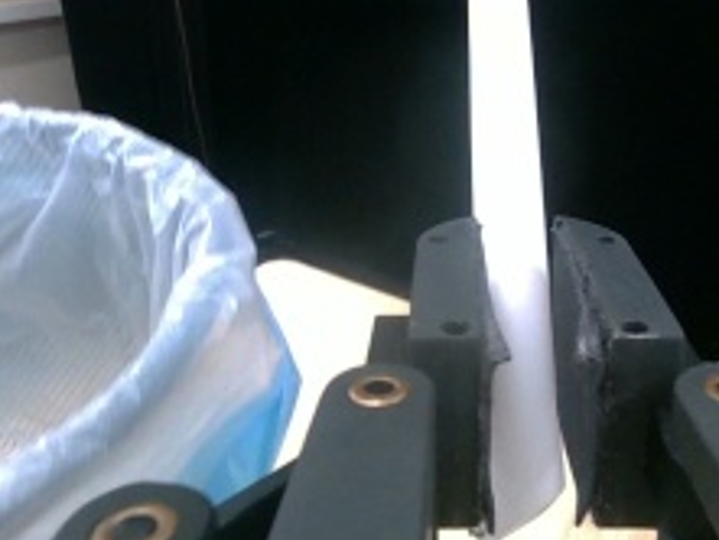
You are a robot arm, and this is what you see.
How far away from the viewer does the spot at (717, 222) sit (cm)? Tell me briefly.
The depth is 116.2 centimetres.

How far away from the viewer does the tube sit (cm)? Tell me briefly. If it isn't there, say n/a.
Its depth is about 11.4 centimetres.

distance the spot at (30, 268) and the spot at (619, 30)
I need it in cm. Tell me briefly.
My estimate is 106.4 centimetres.

